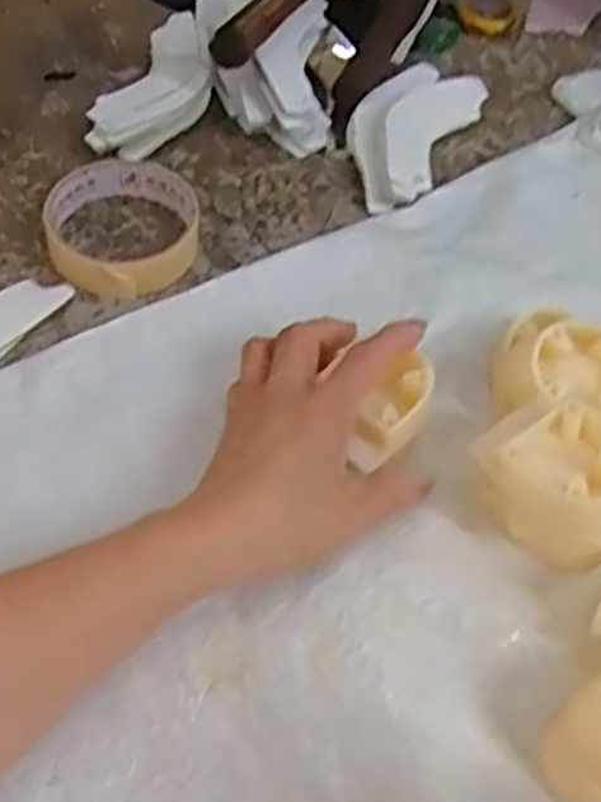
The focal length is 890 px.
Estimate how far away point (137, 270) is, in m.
0.485
